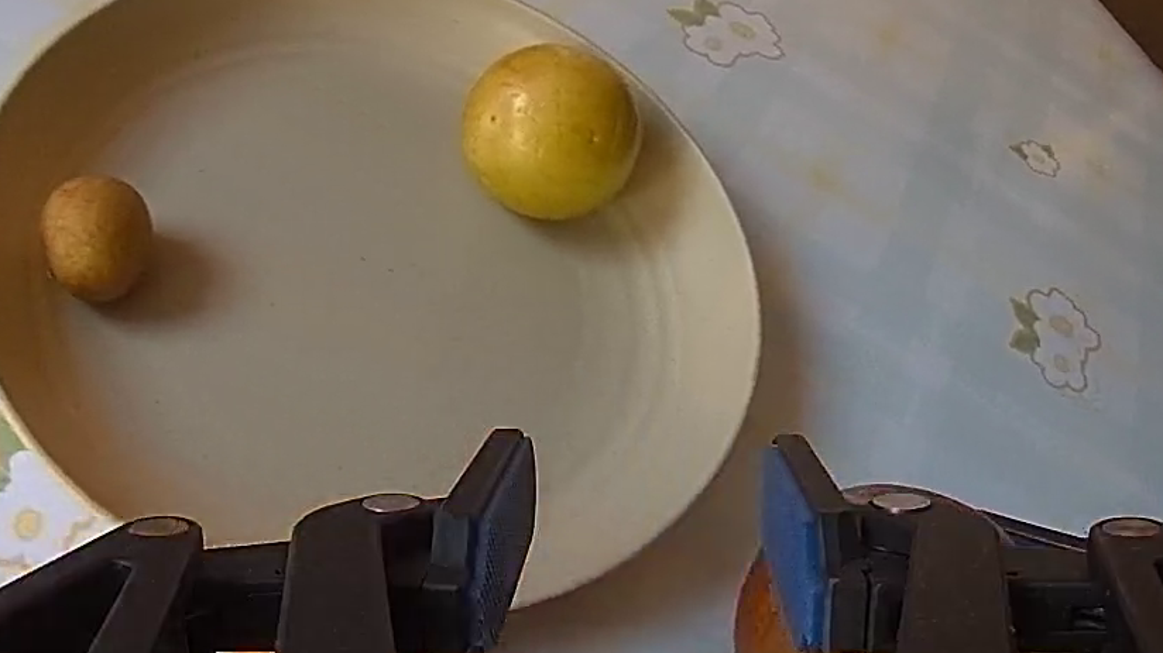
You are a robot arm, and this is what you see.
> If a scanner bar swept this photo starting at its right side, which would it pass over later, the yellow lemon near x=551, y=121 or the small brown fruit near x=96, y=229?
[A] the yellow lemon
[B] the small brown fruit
B
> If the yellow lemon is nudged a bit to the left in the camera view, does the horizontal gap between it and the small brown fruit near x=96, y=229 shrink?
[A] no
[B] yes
B
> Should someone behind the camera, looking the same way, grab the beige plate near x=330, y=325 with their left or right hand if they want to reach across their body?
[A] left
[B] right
B
